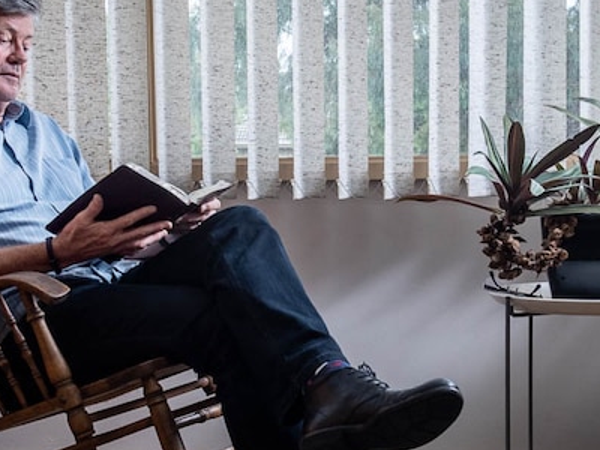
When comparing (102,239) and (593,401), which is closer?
(102,239)

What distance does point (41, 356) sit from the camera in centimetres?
196

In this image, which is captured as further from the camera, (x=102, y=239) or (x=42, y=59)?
(x=42, y=59)

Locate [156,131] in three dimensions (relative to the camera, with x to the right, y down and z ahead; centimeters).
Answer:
(-34, -22, 273)

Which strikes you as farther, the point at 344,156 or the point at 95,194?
the point at 344,156

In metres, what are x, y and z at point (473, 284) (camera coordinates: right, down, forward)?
(0.41, 0.14, 2.70)

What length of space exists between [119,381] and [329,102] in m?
1.03

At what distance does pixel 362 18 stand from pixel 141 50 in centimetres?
52

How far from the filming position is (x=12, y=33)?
2.25 meters

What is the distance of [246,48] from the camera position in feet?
8.89

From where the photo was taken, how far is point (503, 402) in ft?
8.84

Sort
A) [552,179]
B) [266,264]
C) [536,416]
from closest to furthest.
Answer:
[266,264], [552,179], [536,416]

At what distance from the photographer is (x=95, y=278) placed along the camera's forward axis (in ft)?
7.24

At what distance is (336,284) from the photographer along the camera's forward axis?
2.75 m

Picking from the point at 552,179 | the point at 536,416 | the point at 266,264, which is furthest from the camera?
the point at 536,416

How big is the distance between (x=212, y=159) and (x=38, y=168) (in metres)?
0.49

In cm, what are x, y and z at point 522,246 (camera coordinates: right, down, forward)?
(52, 5, 267)

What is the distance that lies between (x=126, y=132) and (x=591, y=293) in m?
1.15

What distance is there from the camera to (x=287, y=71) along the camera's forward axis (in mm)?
2709

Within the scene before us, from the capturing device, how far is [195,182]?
2.73m

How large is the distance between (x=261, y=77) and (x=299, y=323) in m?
1.03

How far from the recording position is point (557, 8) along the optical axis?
2596mm

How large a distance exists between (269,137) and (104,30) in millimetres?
457
